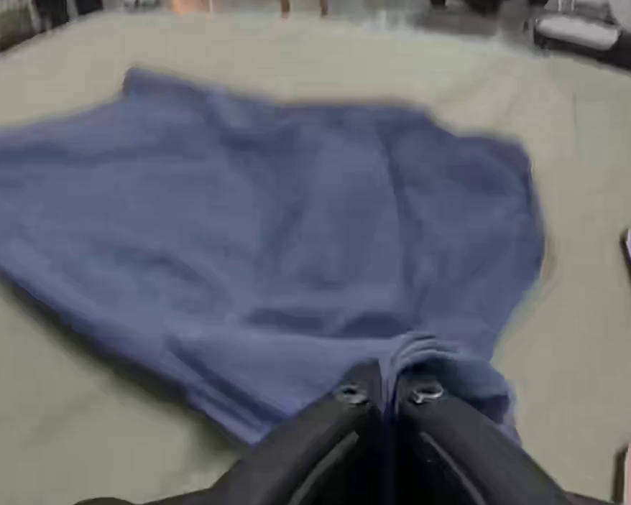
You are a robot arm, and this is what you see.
- Which is closest to the camera between the surface at x=205, y=140 and the surface at x=589, y=92?
= surface at x=205, y=140
- Quick one: the surface at x=129, y=370 or the surface at x=286, y=262, which is farther out from the camera?
= surface at x=286, y=262
- Find the depth of the surface at x=604, y=219. Give it in mm. A rough figure will do.
= 345
- Could you estimate how far the surface at x=60, y=399 is from the camera? Give it in mm. A rough figure will do.
= 243
- How far are the surface at x=205, y=140 and the surface at x=167, y=328 from each other? Give it in mm. A rough figure will do.
= 273
- From this vantage point, how far off is the surface at x=167, y=328? Give it in mm. A rough figure will do.
= 259
